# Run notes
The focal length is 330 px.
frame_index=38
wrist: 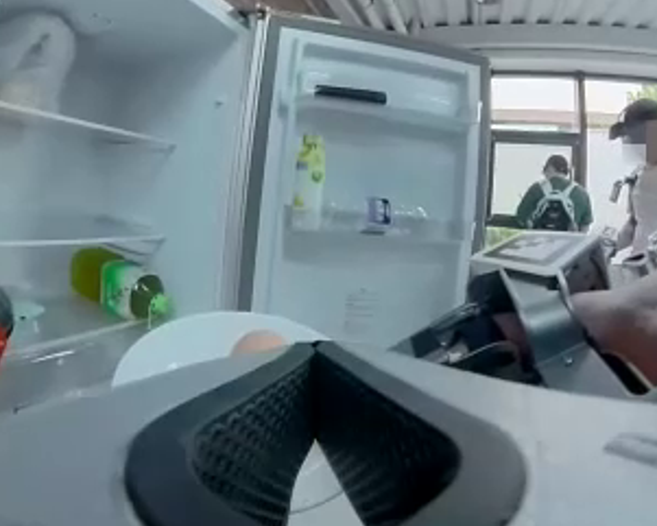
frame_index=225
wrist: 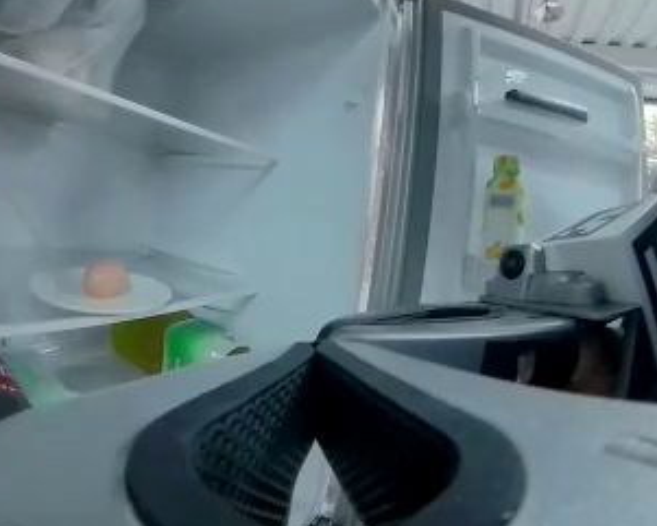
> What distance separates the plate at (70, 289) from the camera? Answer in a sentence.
It's roughly 0.299 m from the lens.
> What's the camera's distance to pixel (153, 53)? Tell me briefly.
Roughly 0.481 m.
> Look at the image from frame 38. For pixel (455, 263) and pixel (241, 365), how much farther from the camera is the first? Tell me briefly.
0.552 m, approximately.
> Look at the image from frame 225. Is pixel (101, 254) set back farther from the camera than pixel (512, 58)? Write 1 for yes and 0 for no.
1
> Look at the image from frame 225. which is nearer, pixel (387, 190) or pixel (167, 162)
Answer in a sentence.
Pixel (387, 190) is closer.
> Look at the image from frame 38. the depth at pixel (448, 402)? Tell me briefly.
0.078 m or so.
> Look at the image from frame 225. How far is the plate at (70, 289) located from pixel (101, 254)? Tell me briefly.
0.258 m
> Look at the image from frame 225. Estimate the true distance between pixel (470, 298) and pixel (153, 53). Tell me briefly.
Close to 0.658 m.
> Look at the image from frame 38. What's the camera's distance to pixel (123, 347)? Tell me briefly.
Depth: 0.594 m.
